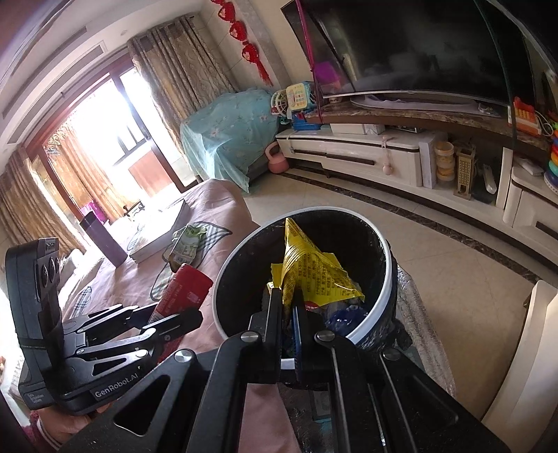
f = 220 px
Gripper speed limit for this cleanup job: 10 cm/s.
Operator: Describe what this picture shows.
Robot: A black gripper holds a yellow wrapper over a round black bin with a pale rim in a living room, beside a table covered with a pinkish cloth.
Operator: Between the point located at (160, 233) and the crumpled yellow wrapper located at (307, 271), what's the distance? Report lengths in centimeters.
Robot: 45.9 cm.
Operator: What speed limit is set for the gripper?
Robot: The gripper speed limit is 10 cm/s.
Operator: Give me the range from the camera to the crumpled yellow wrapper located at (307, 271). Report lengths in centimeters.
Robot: 12.1 cm.
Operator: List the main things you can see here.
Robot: Trash bin, yellow wrapper, gripper, covered table, television, long cabinet, curtains, window
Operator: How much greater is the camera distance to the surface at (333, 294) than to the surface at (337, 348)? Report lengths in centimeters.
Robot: 5.2 cm.
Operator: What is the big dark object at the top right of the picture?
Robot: It is a flat-screen television.
